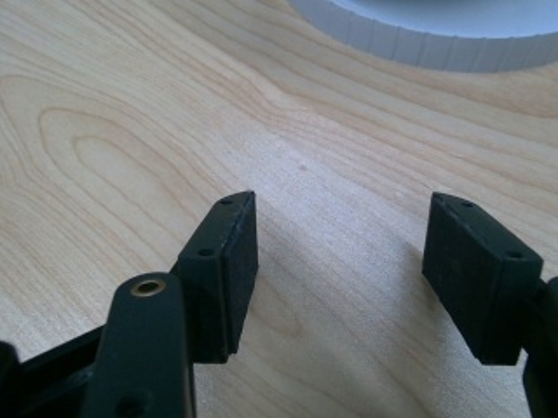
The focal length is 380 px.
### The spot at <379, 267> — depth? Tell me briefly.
Roughly 4.2 inches from the viewpoint.

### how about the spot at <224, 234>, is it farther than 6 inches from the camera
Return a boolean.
False

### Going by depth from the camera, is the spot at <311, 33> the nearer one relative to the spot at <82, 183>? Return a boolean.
False

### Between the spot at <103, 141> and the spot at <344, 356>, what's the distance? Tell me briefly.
Around 4.2 inches.

